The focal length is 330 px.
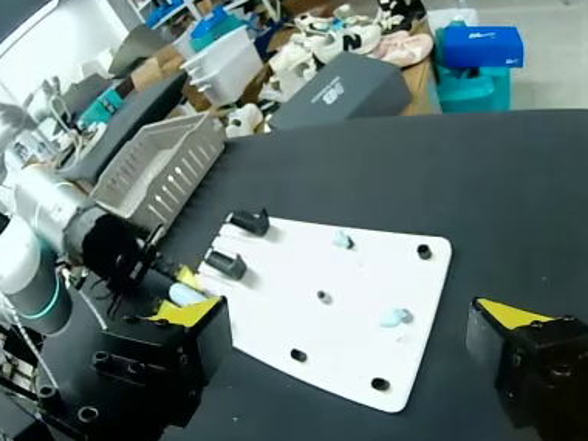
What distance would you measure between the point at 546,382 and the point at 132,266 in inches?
16.03

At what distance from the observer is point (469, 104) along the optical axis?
1008mm

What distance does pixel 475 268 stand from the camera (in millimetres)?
245

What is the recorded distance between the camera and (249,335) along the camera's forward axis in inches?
12.68

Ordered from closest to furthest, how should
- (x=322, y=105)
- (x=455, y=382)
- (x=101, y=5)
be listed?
(x=455, y=382) → (x=322, y=105) → (x=101, y=5)

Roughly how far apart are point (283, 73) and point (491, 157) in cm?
82.1

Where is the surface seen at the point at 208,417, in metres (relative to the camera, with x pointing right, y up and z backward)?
(-0.099, -0.209, -0.295)

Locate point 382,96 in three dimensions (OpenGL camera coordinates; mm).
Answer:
(214, 304, -740)

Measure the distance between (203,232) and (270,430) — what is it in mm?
304

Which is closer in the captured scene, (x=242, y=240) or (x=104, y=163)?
(x=242, y=240)

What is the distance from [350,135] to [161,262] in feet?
0.987

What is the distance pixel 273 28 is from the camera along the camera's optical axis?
2957 mm

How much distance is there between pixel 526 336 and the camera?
0.060 m

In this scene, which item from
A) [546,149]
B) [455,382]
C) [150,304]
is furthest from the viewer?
[150,304]

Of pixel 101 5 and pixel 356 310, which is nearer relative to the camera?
pixel 356 310

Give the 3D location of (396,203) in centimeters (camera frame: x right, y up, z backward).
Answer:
(10.7, 1.7, -32.9)

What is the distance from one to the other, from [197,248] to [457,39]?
1200mm

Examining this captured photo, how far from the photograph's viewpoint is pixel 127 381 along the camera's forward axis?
62 mm

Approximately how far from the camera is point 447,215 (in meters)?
0.288

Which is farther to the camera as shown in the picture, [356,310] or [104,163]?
[104,163]

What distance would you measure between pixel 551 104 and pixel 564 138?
4.352ft

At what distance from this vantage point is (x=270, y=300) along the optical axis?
334 mm

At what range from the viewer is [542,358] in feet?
0.169
